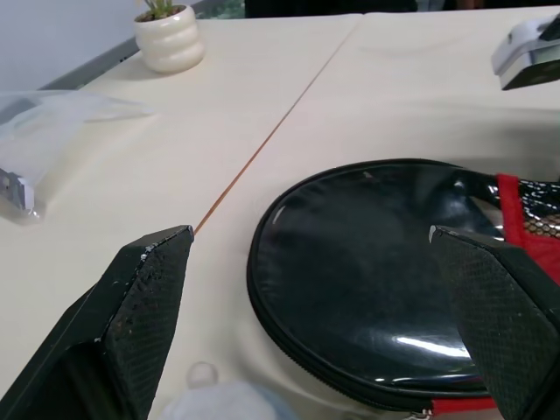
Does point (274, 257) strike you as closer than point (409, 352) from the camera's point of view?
No

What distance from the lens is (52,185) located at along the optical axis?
0.343 meters

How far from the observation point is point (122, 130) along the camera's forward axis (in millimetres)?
408

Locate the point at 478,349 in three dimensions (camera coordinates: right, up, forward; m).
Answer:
(0.046, -0.032, 0.079)

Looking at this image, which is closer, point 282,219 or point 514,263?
point 514,263

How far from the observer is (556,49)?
18.2cm

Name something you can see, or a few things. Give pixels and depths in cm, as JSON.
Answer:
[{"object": "case", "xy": [367, 289], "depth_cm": 19.3}]

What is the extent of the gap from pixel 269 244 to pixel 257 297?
0.038 metres

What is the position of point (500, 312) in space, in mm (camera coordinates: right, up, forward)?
(46, -21, 70)

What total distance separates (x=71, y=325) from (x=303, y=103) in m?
0.361

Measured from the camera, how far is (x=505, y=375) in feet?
0.227

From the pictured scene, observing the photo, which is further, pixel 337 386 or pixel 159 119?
pixel 159 119

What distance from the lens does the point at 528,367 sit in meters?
0.062

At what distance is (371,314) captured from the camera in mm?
180

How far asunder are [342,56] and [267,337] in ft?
1.339

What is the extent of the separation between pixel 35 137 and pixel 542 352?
447mm

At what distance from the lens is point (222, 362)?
0.614 feet

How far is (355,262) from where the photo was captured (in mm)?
207
